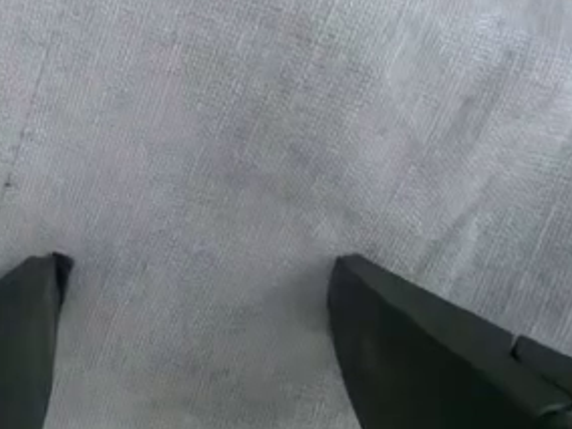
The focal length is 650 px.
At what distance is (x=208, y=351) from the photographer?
0.377ft

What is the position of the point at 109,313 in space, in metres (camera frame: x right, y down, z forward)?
(-0.031, 0.017, 0.111)

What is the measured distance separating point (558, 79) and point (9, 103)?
90 mm

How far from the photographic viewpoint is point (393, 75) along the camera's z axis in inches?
4.38

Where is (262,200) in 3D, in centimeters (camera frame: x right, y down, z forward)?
(-0.4, -0.2, 11.2)

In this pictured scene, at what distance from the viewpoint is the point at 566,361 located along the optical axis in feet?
0.249

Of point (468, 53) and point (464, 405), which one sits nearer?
point (464, 405)

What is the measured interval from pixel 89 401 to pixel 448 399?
65mm

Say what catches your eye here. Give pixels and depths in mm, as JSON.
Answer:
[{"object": "napkin", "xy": [311, 123], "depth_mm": 111}]

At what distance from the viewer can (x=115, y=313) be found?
11.2cm

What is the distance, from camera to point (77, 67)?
106 millimetres

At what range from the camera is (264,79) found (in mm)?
109

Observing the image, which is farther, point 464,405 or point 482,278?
point 482,278

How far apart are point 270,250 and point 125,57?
0.041 m

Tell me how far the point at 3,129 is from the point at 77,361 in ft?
0.140

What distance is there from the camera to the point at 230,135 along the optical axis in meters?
0.110

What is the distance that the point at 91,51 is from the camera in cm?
10.6
